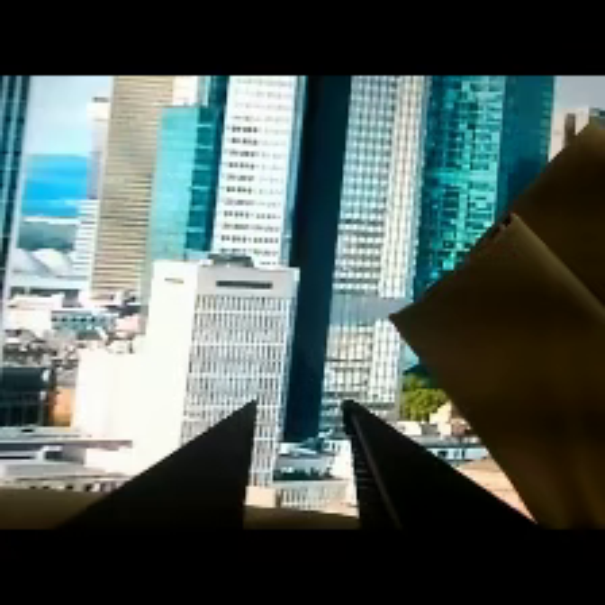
Q: what is distance of the spot at (190, 214) to the camera
Reply in plain English.
A: Roughly 318 mm from the viewpoint.
Q: Work out how far the spot at (125, 301) is from the camera's viewpoint. Reply in plain English.
A: 315 mm from the camera.
Q: Quick one: depth of the spot at (174, 306)? Reply in plain English.
A: 316 mm.
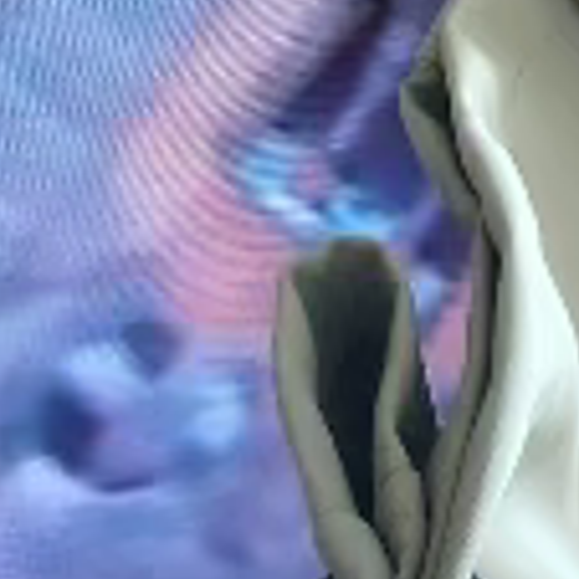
Q: what is distance of the spot at (284, 125) to the camera
Reply in plain English.
A: Roughly 224 mm from the viewpoint.
Q: Work out how far the spot at (422, 79) is from the camera's viewpoint. Reply in plain English.
A: 238 mm from the camera.
Q: Quick one: depth of the spot at (253, 161)? Reply in plain English.
A: 220 mm.
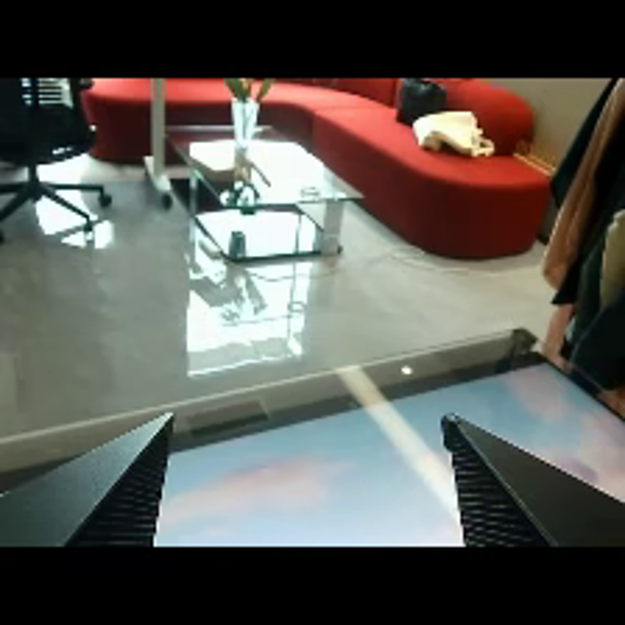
Q: what is distance of the spot at (124, 182) to the camera
Reply in plain English.
A: Roughly 3324 mm from the viewpoint.
Q: Work out how far the spot at (274, 341) is from the camera's viewpoint. Reply in plain English.
A: 2247 mm from the camera.
Q: Quick one: depth of the spot at (221, 221)? Reply in plain English.
A: 2949 mm.
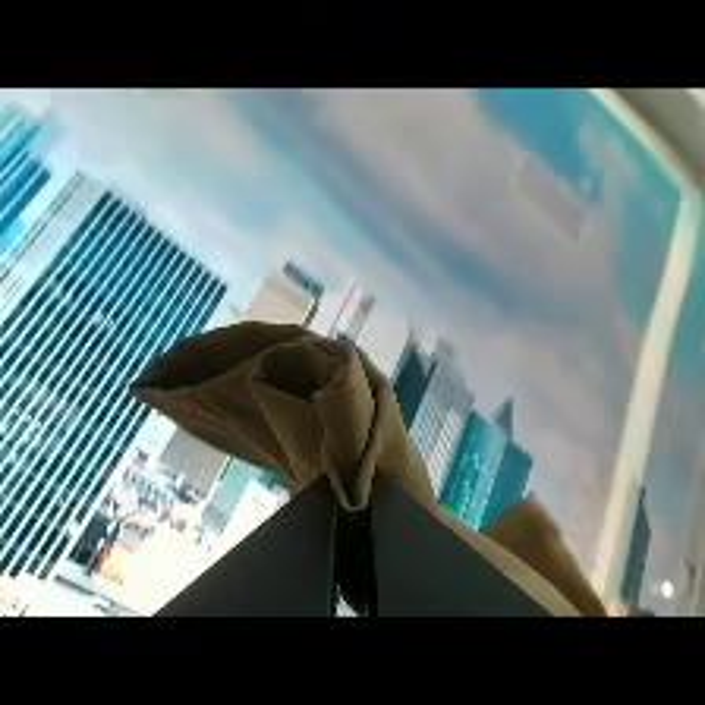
Q: what is distance of the spot at (539, 111) to the camera
Reply in plain English.
A: Roughly 619 mm from the viewpoint.
Q: Work out how far the spot at (80, 281) is from the camera's viewpoint. Reply in plain English.
A: 388 mm from the camera.
Q: Quick one: depth of the spot at (206, 552)? Reply in plain English.
A: 384 mm.
